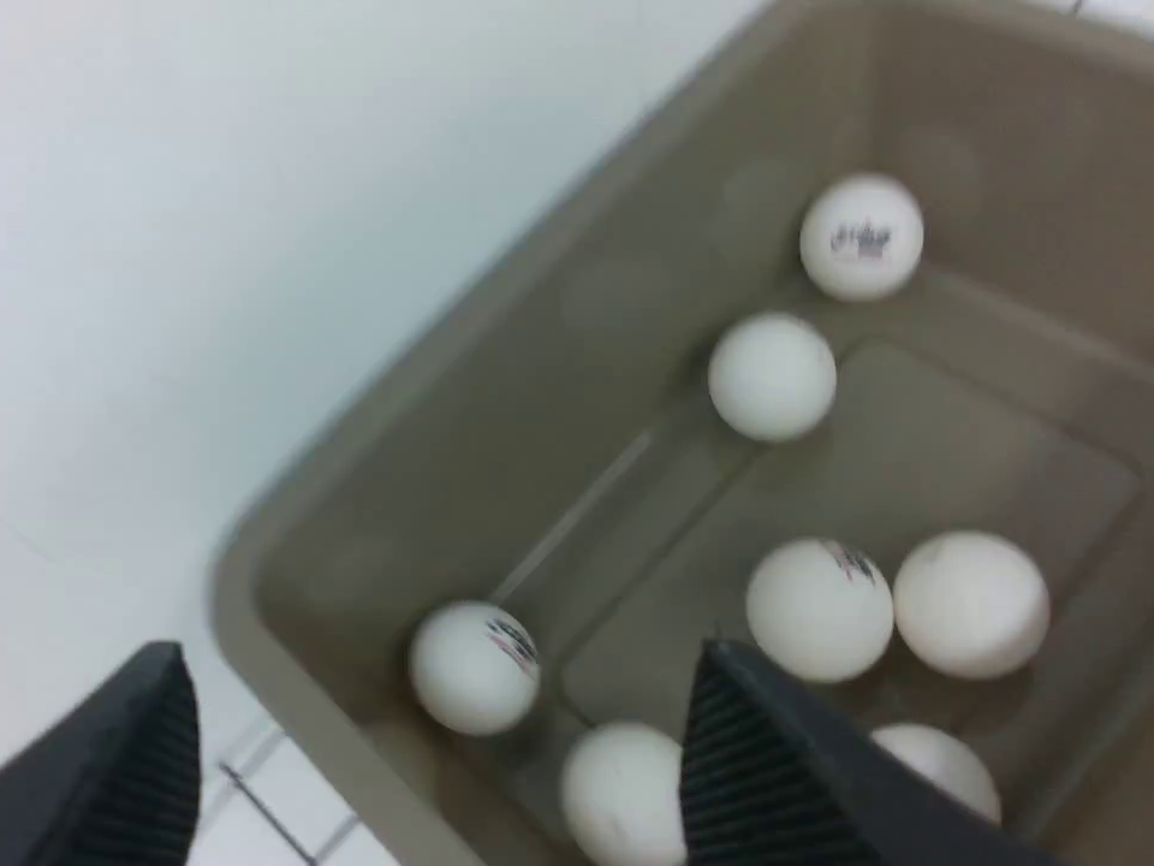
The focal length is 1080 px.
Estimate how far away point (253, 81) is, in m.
0.24
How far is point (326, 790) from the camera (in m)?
0.36
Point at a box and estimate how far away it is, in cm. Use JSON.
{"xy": [314, 529], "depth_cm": 30.9}
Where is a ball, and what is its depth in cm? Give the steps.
Pixel: (772, 377)
Edge pixels: (707, 377), (837, 377)
Apparent span = 837 − 707 = 130 px
Real span ≈ 4.0 cm
Depth = focal length × real span / apparent span = 1080 × 4.0 / 130 = 33.2 cm
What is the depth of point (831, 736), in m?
0.09
